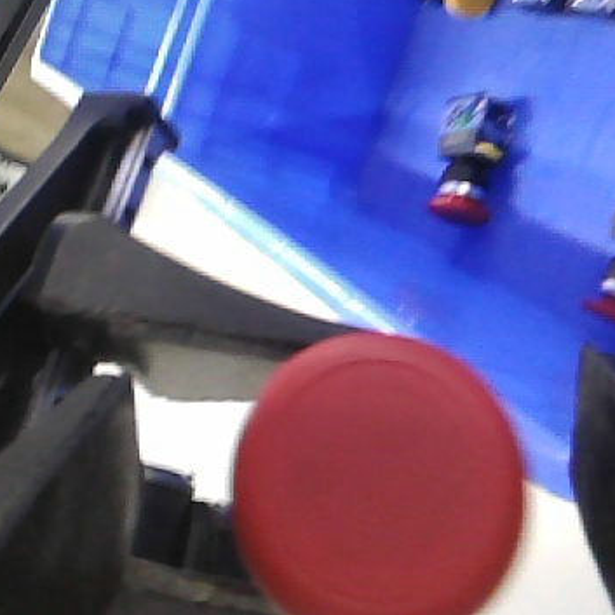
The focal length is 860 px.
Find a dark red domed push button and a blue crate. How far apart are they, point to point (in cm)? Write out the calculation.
Dark red domed push button: pixel (380, 469), depth ~ 11.1 cm
Blue crate: pixel (305, 77), depth ~ 61.2 cm
Difference across the image ~ 12.2 cm
Depth difference = 61.2 - 11.1 = 50.1 cm
Straight-line distance = sqrt(difference across the image**2 + depth difference**2) = sqrt(12.2**2 + 50.1**2) = 51.6 cm
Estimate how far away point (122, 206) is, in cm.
20.2
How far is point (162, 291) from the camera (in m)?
0.163
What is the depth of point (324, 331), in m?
0.159
